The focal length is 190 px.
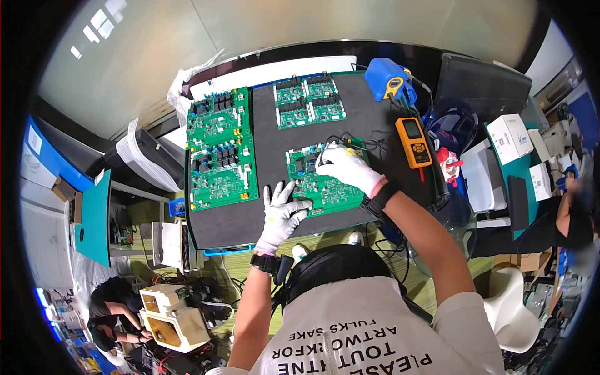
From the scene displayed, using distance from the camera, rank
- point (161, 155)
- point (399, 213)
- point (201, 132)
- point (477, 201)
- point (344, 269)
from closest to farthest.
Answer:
1. point (399, 213)
2. point (344, 269)
3. point (201, 132)
4. point (477, 201)
5. point (161, 155)

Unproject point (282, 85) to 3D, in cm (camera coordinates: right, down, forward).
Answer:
(-9.4, -32.0, 51.7)

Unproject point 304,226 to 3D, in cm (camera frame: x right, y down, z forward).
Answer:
(-2.2, 8.4, 44.2)

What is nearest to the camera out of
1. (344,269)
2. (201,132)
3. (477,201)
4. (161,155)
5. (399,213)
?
(399,213)

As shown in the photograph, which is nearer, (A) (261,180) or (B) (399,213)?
(B) (399,213)

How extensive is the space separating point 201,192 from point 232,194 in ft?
0.331

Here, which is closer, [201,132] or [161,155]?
[201,132]

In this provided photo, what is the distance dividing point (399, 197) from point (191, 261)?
1146 millimetres

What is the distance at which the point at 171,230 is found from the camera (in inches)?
36.97

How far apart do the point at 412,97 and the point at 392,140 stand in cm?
24.1

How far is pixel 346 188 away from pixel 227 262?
1.212 m

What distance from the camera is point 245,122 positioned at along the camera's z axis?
0.480 m

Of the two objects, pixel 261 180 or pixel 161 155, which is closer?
pixel 261 180

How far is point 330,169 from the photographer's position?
1.248 feet

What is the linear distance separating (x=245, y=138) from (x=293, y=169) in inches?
6.53

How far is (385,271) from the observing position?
16.31 inches

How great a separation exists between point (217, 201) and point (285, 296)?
285 mm

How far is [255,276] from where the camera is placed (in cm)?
33.9

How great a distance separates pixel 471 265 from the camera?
3.211ft

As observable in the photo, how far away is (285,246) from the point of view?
1264mm

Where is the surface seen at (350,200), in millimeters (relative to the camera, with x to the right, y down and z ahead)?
(86, 23, 448)

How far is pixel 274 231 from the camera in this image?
38.1cm

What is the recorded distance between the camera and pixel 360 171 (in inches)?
13.22
